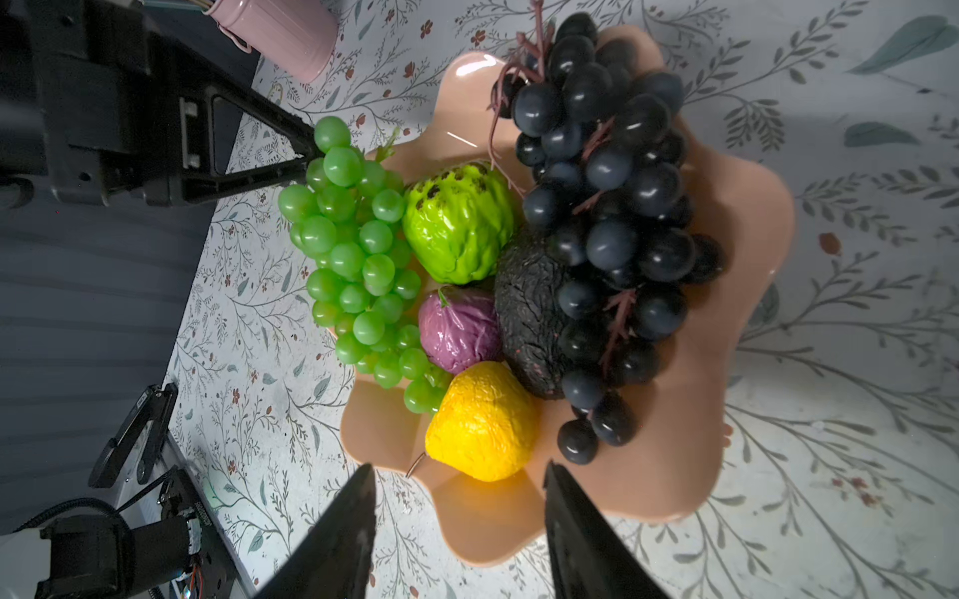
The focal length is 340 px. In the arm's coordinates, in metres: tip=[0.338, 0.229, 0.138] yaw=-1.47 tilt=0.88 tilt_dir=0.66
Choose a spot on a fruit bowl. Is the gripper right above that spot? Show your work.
Fruit bowl: at (651, 479)
Spot straight below the gripper: (560, 444)
Error right in the image ~ 0.041 m
Error up in the image ~ -0.005 m
Image right, in the arm's axes = (cos(yaw), sin(yaw)) = (cos(-1.47), sin(-1.47)) = (0.101, -0.995)
Image up, in the arm's axes = (-sin(yaw), cos(yaw)) = (0.995, 0.101)
Move = error right * image right + error up * image up = 0.041 * (0.101, -0.995) + (-0.005) * (0.995, 0.101) = (-0.001, -0.041) m
New position = tip + move = (0.338, 0.229) + (-0.001, -0.041) = (0.337, 0.188) m
Distance to move = sqrt((-0.001)**2 + (-0.041)**2) = 0.041 m
Lined up (within 0.02 m)? 0.041 >= 0.02, so no
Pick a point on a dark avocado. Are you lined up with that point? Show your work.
Dark avocado: at (531, 275)
Spot straight below the gripper: (560, 444)
Error right in the image ~ -0.002 m
Error up in the image ~ 0.076 m
Image right, in the arm's axes = (cos(yaw), sin(yaw)) = (cos(-1.47), sin(-1.47)) = (0.101, -0.995)
Image up, in the arm's axes = (-sin(yaw), cos(yaw)) = (0.995, 0.101)
Move = error right * image right + error up * image up = -0.002 * (0.101, -0.995) + 0.076 * (0.995, 0.101) = (0.075, 0.010) m
New position = tip + move = (0.338, 0.229) + (0.075, 0.010) = (0.413, 0.239) m
Distance to move = sqrt(0.075**2 + 0.010**2) = 0.076 m
Lined up (within 0.02 m)? 0.076 >= 0.02, so no
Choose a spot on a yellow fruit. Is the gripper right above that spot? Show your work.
Yellow fruit: at (484, 427)
Spot straight below the gripper: (560, 444)
Error right in the image ~ -0.025 m
Error up in the image ~ 0.009 m
Image right, in the arm's axes = (cos(yaw), sin(yaw)) = (cos(-1.47), sin(-1.47)) = (0.101, -0.995)
Image up, in the arm's axes = (-sin(yaw), cos(yaw)) = (0.995, 0.101)
Move = error right * image right + error up * image up = -0.025 * (0.101, -0.995) + 0.009 * (0.995, 0.101) = (0.006, 0.026) m
New position = tip + move = (0.338, 0.229) + (0.006, 0.026) = (0.344, 0.255) m
Distance to move = sqrt(0.006**2 + 0.026**2) = 0.027 m
Lined up (within 0.02 m)? 0.027 >= 0.02, so no
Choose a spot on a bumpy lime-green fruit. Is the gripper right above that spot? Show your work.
Bumpy lime-green fruit: at (457, 219)
Spot straight below the gripper: (560, 444)
Error right in the image ~ -0.034 m
Error up in the image ~ 0.103 m
Image right, in the arm's axes = (cos(yaw), sin(yaw)) = (cos(-1.47), sin(-1.47)) = (0.101, -0.995)
Image up, in the arm's axes = (-sin(yaw), cos(yaw)) = (0.995, 0.101)
Move = error right * image right + error up * image up = -0.034 * (0.101, -0.995) + 0.103 * (0.995, 0.101) = (0.099, 0.044) m
New position = tip + move = (0.338, 0.229) + (0.099, 0.044) = (0.437, 0.273) m
Distance to move = sqrt(0.099**2 + 0.044**2) = 0.108 m
Lined up (within 0.02 m)? 0.108 >= 0.02, so no
